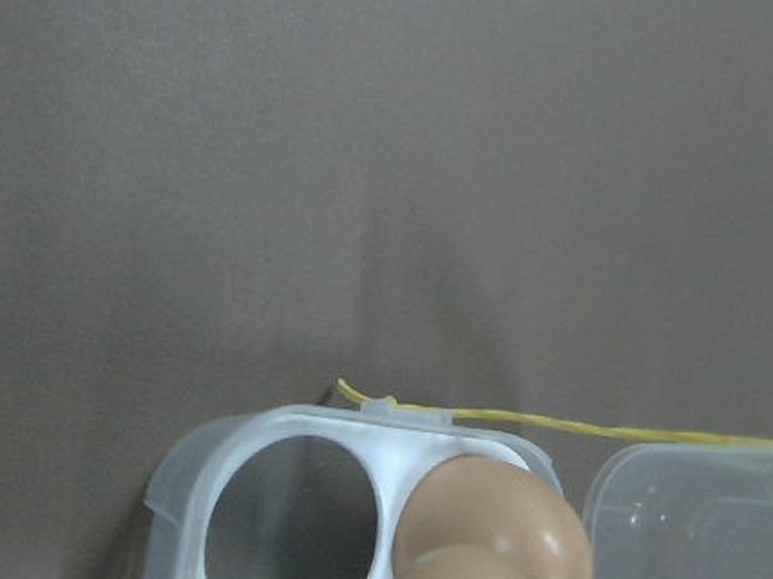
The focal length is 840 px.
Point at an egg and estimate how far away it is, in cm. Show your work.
Pixel: (491, 503)
Endpoints: (404, 506), (590, 555)
Span in the image = √((590 - 404)² + (555 - 506)²) = 192 px
True span ≈ 4.2 cm
Depth = focal length × true span / span in the image = 840 × 4.2 / 192 = 18.4 cm
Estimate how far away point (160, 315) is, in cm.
20.5
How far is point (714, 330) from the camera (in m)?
0.330
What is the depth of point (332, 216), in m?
0.239
